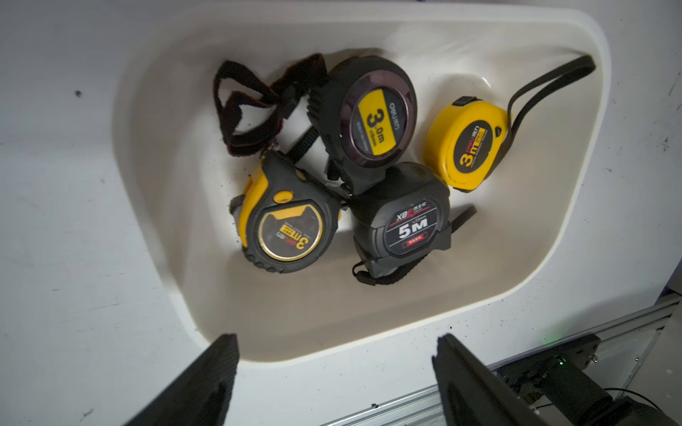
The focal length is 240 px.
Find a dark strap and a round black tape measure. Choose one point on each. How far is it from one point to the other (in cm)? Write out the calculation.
Dark strap: pixel (572, 71), depth ≈ 12.9 cm
Round black tape measure: pixel (285, 212), depth ≈ 14.2 cm
Gap in the image plane ≈ 17.3 cm
Depth gap = 14.2 - 12.9 = 1.3 cm
Distance = √(gap in the image plane² + depth gap²) = √(17.3² + 1.3²) = 17.3 cm
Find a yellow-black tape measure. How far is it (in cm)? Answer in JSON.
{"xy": [472, 132], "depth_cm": 16.1}
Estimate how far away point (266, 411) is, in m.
0.247
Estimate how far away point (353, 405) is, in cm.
28.5
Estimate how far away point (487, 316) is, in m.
0.296
